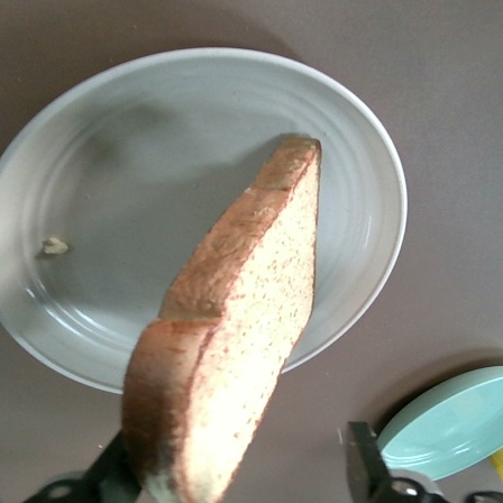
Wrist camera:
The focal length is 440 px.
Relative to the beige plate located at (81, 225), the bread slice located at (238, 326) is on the right in the image.
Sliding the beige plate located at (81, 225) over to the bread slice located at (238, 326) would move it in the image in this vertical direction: down.
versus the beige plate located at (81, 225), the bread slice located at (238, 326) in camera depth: closer
